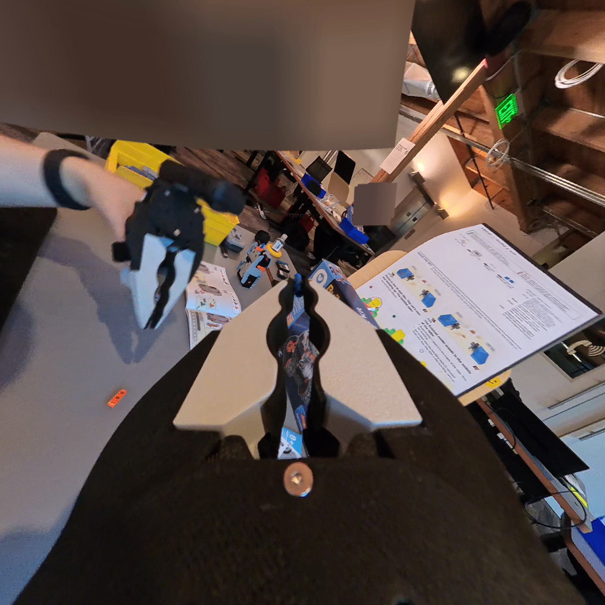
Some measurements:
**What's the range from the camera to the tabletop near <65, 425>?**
Around 27 centimetres

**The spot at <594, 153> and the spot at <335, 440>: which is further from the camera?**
The spot at <594, 153>

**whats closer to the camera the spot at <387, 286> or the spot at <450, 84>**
The spot at <387, 286>

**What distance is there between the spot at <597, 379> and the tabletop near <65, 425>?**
Around 467 centimetres

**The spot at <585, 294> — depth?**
Around 327 centimetres

